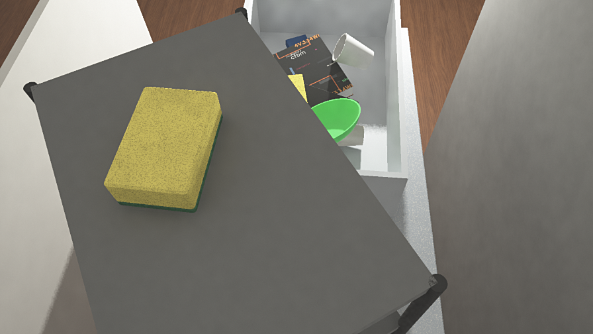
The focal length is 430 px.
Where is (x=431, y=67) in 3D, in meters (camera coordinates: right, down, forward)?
(0.685, -0.504, 2.187)

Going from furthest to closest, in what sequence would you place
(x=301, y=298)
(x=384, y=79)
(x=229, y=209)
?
1. (x=384, y=79)
2. (x=229, y=209)
3. (x=301, y=298)

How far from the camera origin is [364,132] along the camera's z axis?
43.27 inches

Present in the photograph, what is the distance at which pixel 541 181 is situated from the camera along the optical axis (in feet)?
2.913

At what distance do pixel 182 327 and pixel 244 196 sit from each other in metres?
0.116

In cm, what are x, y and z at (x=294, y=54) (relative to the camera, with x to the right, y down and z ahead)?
(-0.4, -28.5, 109.6)

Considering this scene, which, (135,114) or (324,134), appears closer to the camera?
(135,114)

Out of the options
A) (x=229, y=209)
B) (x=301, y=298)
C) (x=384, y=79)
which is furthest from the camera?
(x=384, y=79)

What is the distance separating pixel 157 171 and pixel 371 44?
41.02 inches

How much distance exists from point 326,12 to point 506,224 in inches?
29.09

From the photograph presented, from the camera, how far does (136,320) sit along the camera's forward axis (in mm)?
324

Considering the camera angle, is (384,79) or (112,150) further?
(384,79)

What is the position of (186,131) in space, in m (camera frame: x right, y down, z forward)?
(-0.095, -0.031, 0.373)

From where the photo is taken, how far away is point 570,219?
0.782m

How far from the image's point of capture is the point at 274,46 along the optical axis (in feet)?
4.184

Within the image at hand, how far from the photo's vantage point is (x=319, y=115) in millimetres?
984

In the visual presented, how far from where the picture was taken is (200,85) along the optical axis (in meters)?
0.450

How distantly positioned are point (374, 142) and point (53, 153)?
2.622 ft

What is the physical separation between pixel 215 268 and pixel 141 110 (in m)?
0.157

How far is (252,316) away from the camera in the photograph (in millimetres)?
324

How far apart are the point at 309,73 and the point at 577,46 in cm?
55.5

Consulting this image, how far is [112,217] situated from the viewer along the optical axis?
370mm
